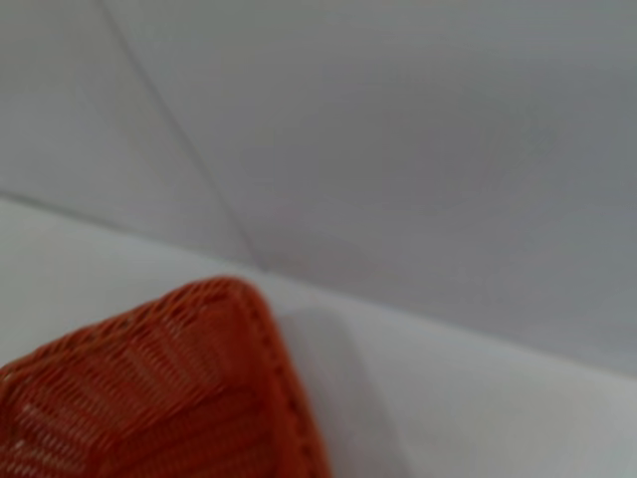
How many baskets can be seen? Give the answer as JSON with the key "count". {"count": 1}
For this image, is pixel (x=236, y=208) less than 80 centimetres away from the camera? Return a boolean. True
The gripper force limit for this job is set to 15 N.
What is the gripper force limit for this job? 15 N
Range to pixel (x=11, y=401) (centimeters)? Digits only. 40.3
Can you estimate how far the orange basket at pixel (x=150, y=399) is from pixel (x=121, y=174) (centimeters)? Digits only. 18.9
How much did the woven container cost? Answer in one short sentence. The photo can't tell me its price.
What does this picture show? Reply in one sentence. A blurry view of part of an orange-red woven basket on a white surface, next to a plain pale grey wall or panel.
The orange basket at pixel (x=150, y=399) is further than pixel (x=287, y=400) by how much (centimeters)? Digits only. 10.1
